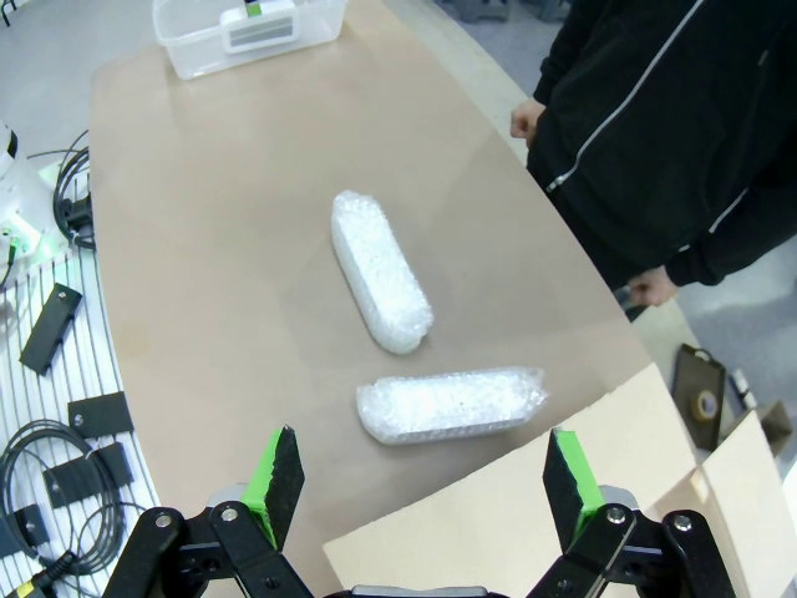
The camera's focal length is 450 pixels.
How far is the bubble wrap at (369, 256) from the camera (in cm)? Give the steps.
True size ~ 18.0 cm
Edge pixels: (339, 195), (414, 348)
Size in the image = sqrt((414 - 339)**2 + (348 - 195)**2) = 170 px
Depth = focal length * true size / size in the image = 450 * 18.0 / 170 = 47.6 cm
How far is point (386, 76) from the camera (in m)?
0.668
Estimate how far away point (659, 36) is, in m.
0.408
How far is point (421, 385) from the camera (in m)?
0.398
